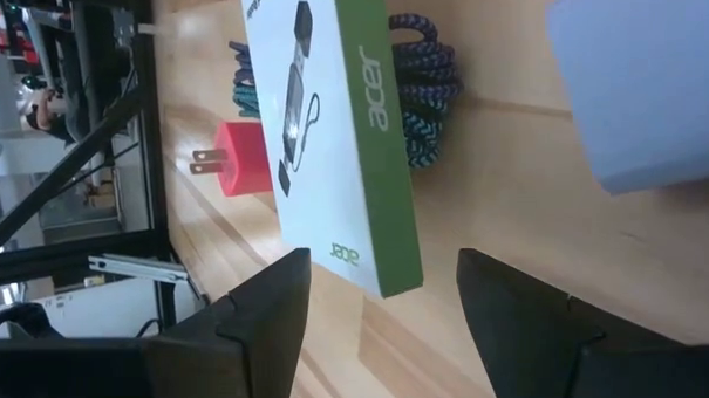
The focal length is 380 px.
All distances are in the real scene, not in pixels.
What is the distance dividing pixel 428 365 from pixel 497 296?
0.080 m

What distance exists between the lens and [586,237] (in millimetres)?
97

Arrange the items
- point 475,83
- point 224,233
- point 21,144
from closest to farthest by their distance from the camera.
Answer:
point 475,83, point 224,233, point 21,144

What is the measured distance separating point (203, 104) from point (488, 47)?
30.0cm

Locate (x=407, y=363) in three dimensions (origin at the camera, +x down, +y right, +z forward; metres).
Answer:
(0.070, 0.022, 0.161)

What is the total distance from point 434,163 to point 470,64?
34 millimetres

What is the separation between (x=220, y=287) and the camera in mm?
382

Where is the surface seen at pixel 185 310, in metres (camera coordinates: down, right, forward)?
(0.164, -0.248, 0.552)

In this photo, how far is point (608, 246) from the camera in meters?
0.093

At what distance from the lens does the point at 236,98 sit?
0.745 ft

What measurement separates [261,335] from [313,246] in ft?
0.252

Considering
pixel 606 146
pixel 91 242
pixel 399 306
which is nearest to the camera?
pixel 606 146

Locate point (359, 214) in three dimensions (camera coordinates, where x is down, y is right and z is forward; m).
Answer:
(0.004, 0.001, 0.107)

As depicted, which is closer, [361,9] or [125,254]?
[361,9]

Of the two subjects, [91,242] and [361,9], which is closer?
[361,9]

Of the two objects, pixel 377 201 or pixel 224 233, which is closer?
pixel 377 201

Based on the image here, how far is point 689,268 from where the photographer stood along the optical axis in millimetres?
81

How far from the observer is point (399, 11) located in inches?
5.42

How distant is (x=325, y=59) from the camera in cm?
10.4

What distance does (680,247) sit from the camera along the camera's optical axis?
82 mm

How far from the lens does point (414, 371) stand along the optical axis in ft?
0.519

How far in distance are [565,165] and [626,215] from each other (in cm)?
1.8

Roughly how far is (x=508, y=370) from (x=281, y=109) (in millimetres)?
110
